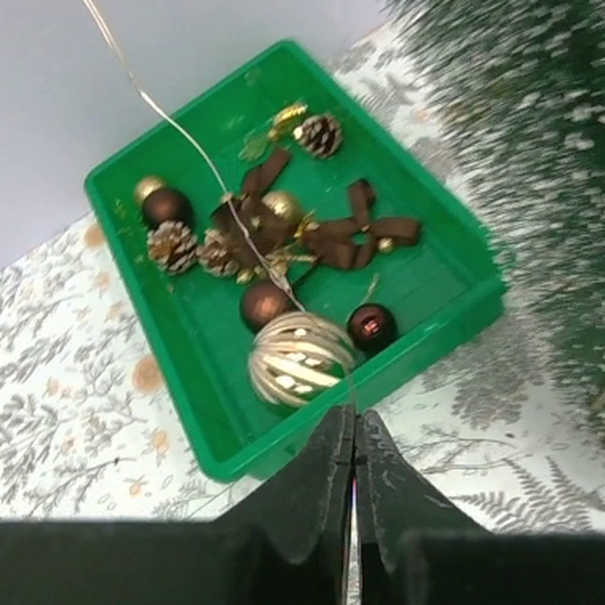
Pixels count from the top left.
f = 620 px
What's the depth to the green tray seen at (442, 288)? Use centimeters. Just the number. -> 47.8
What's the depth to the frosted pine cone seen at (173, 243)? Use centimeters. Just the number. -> 54.6
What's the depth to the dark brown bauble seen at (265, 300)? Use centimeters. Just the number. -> 47.5
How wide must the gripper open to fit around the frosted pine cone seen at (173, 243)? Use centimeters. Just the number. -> 4.4
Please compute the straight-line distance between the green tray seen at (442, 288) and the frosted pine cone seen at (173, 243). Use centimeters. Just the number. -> 24.2
